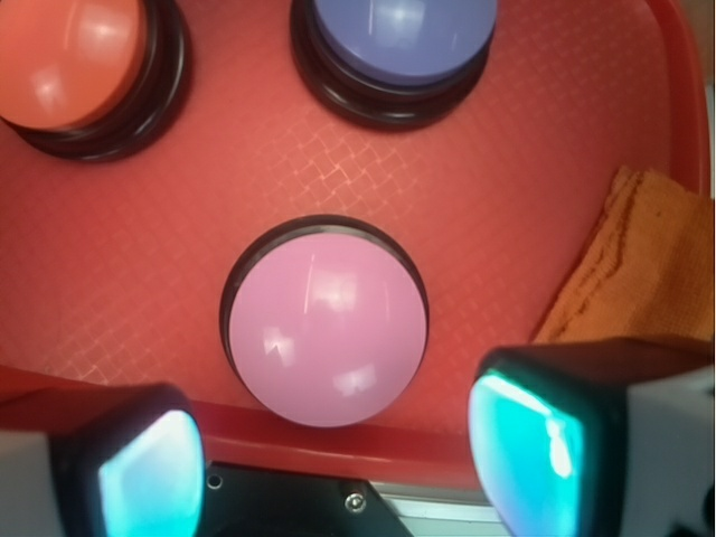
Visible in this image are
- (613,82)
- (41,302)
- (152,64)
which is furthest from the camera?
(613,82)

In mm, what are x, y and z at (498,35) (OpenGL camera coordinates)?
(75, 114, -167)

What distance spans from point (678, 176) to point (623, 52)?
0.235 ft

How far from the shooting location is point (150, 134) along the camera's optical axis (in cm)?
14.9

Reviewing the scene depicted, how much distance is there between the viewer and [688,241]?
0.521 ft

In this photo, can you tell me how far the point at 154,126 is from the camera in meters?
0.147

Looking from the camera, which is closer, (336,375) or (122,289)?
(336,375)

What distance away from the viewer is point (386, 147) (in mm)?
164

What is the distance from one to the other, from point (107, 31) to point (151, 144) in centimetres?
4.7

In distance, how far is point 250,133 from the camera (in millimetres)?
158

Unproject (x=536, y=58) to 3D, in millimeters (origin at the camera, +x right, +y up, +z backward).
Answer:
(95, 104, -170)

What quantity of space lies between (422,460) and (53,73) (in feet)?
0.683

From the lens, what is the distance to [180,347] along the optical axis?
0.160 meters

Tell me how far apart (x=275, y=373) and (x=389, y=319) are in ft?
0.148

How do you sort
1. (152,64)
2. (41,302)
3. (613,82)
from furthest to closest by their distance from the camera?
(613,82) > (41,302) > (152,64)

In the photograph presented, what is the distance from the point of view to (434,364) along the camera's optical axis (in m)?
0.170

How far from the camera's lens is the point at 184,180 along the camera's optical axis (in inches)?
6.18

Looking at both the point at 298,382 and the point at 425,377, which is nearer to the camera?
the point at 298,382

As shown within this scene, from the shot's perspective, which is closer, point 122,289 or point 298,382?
point 298,382

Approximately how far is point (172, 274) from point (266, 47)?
10.8 centimetres

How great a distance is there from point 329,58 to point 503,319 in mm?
136

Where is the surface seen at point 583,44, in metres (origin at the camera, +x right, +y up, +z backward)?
(0.123, 0.116, -0.172)

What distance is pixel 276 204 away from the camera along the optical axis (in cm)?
16.1
